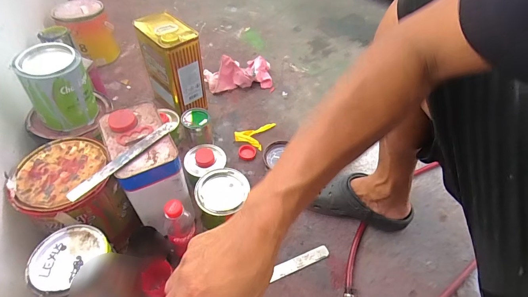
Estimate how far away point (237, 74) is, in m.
0.977
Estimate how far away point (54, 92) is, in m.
0.557
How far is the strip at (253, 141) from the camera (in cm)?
87.6
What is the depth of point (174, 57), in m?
0.814
